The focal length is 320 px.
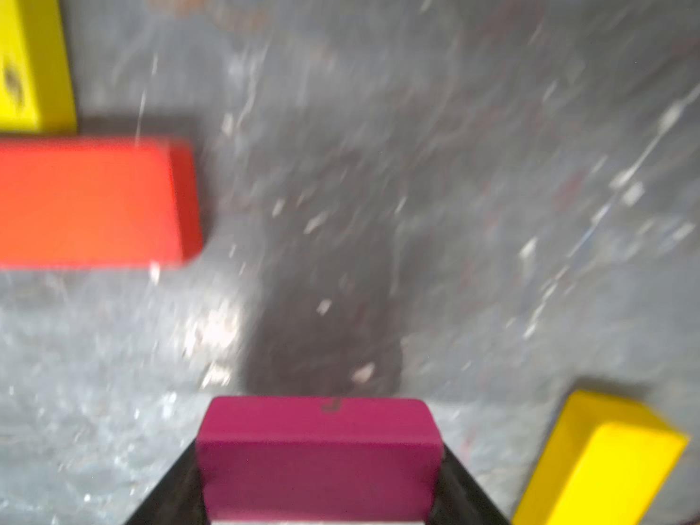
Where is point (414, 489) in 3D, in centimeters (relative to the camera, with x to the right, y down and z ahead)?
(1.5, 5.0, 7.6)

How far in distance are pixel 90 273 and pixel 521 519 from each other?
0.17 metres

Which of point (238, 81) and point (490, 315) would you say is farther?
point (490, 315)

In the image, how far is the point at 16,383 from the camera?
0.10 meters

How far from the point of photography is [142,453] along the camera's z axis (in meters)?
0.11

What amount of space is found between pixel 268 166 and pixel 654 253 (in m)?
0.12

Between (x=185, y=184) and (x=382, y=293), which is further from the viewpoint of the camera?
(x=382, y=293)

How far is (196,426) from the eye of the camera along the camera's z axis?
4.30 inches

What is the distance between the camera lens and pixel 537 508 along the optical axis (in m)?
0.12

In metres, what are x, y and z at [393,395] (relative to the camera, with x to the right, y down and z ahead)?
(0.015, 0.043, 0.112)

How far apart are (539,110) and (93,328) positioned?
146mm

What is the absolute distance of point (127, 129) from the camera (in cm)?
8.2

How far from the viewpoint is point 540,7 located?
0.08 m

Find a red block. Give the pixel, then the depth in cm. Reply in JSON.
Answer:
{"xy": [64, 200], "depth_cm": 7.2}

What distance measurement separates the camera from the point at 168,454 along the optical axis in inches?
4.39

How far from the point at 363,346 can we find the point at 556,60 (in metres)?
0.09

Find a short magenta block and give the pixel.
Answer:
[318,431]

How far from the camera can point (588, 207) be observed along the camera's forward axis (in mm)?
99

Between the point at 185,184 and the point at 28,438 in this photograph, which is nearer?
the point at 185,184
